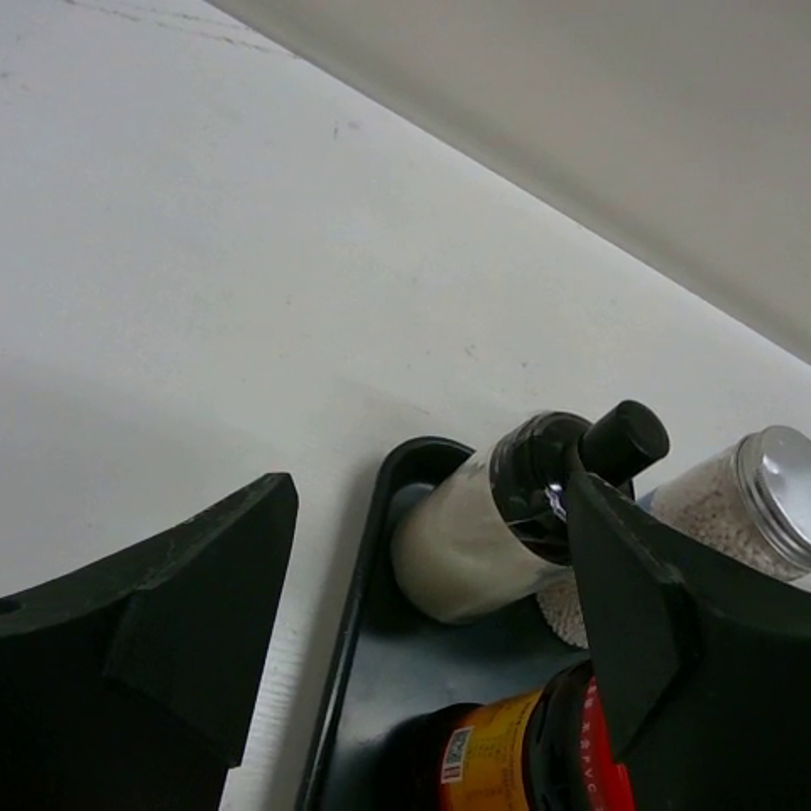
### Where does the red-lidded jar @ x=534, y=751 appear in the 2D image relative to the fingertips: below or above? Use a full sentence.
In the 2D image, the red-lidded jar @ x=534, y=751 is below the fingertips.

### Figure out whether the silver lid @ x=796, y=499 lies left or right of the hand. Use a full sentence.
The silver lid @ x=796, y=499 is positioned to the gripper's right.

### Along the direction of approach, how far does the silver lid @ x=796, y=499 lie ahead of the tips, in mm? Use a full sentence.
The axial distance from the jaws to the silver lid @ x=796, y=499 is 53 mm.

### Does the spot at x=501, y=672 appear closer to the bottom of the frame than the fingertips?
Yes.

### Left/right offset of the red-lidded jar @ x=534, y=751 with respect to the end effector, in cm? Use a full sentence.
Centering the tool tip on the red-lidded jar @ x=534, y=751 calls for a sideways translation of 3.1 cm to the right.

